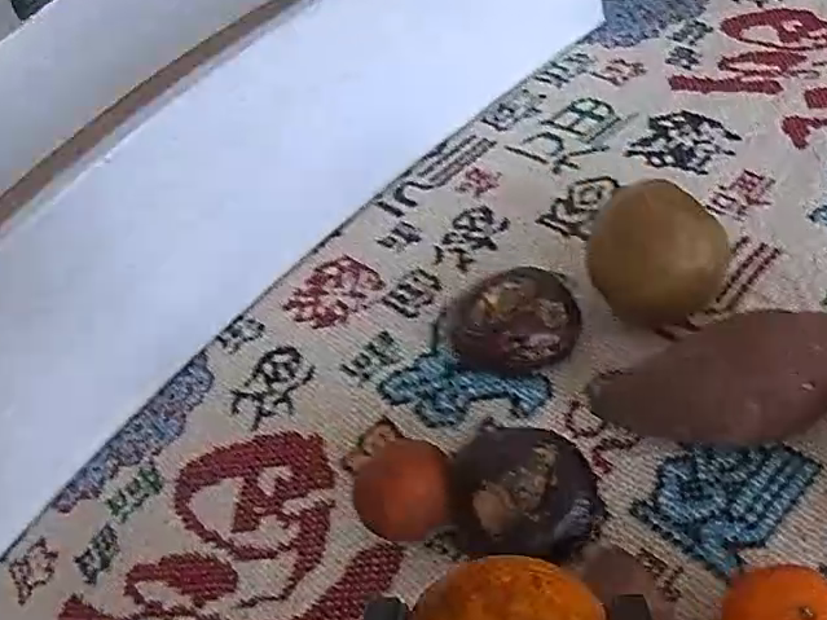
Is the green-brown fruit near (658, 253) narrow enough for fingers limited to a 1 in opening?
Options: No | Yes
No
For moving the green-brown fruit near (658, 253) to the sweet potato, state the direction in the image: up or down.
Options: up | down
down
